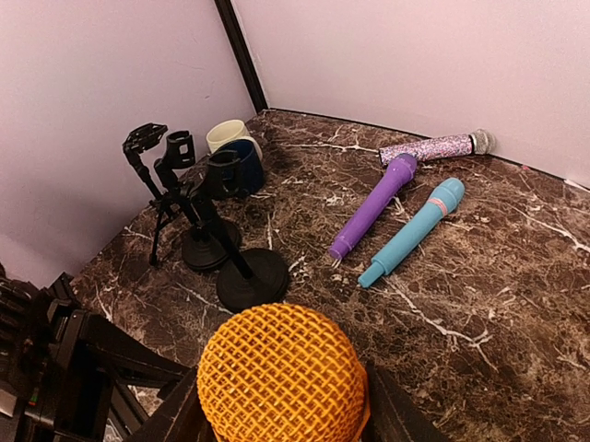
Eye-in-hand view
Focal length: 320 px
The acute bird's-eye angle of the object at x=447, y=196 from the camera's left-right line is 35°.
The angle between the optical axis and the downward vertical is 45°.
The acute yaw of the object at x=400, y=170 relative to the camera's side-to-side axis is 45°.
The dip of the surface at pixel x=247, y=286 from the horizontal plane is 4°.
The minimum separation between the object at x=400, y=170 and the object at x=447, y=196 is 0.04 m.
